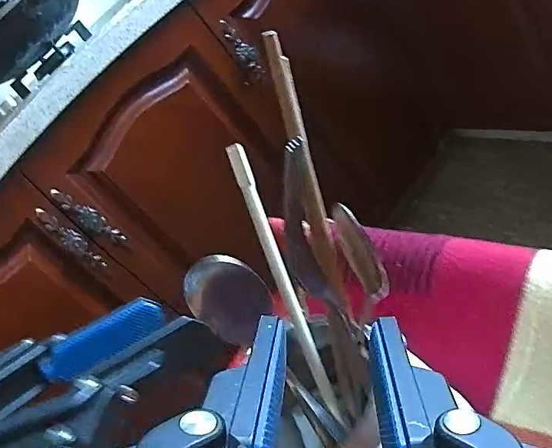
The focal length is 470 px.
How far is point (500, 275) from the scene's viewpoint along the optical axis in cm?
26.1

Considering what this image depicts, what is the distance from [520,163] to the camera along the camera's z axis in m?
1.016

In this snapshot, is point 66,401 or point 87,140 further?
point 87,140

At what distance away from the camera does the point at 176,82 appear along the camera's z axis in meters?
0.764

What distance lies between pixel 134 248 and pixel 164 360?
651mm

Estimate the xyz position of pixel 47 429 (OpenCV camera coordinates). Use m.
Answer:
(-0.065, 0.058, 0.114)

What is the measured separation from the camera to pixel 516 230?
912 mm

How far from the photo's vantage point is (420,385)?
0.300 feet

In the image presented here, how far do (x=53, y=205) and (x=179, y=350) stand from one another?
0.614 m

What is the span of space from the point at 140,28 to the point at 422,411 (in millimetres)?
744

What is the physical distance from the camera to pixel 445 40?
95.1cm

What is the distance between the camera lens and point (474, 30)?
34.58 inches

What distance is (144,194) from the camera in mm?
765

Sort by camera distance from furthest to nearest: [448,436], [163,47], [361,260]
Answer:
1. [163,47]
2. [361,260]
3. [448,436]

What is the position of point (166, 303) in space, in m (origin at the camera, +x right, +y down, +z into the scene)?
(-0.196, 0.141, 0.818)

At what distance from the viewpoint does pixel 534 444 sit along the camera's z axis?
221 millimetres

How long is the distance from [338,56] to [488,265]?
2.584 ft

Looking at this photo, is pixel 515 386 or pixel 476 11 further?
pixel 476 11

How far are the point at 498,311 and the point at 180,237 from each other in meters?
0.633

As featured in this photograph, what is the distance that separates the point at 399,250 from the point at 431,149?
945 millimetres

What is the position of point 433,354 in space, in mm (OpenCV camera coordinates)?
(103, 87, 293)

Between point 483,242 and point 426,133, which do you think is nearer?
point 483,242

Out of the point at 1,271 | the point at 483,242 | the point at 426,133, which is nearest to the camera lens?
the point at 483,242
